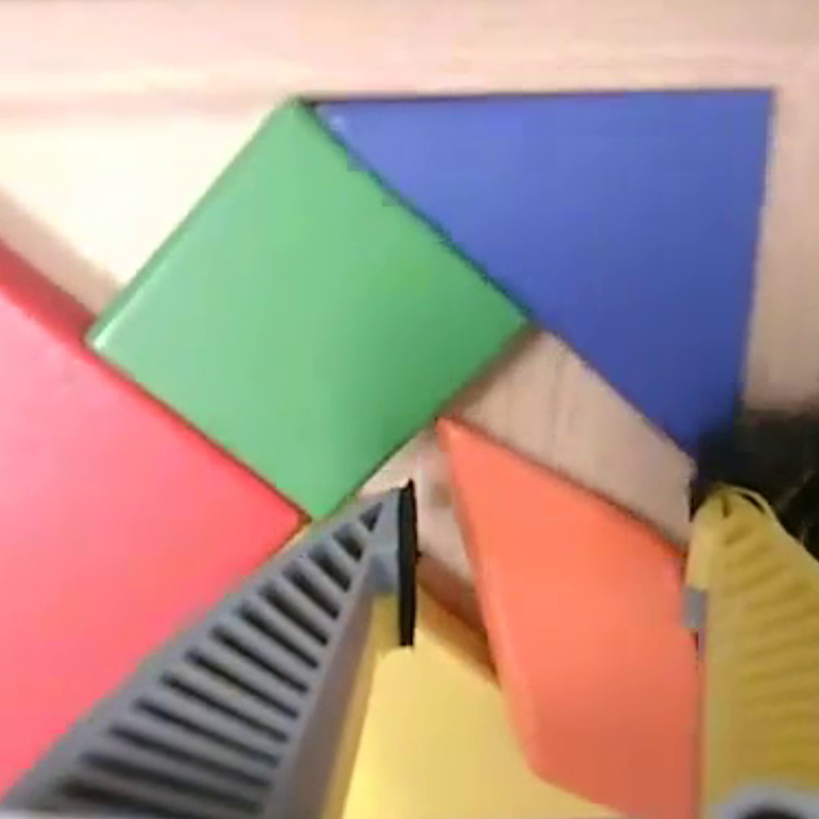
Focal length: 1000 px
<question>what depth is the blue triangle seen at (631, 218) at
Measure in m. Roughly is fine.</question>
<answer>0.11 meters</answer>
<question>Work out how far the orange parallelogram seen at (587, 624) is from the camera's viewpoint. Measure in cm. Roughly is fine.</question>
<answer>13 centimeters</answer>
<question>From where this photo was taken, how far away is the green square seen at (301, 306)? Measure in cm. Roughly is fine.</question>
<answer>11 centimeters</answer>
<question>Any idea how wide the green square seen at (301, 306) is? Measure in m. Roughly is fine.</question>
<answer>0.04 meters</answer>
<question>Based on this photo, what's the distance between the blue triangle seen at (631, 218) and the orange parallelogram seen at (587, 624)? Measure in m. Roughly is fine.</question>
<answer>0.05 meters</answer>
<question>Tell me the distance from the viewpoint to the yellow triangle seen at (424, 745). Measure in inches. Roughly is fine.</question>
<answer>5 inches</answer>
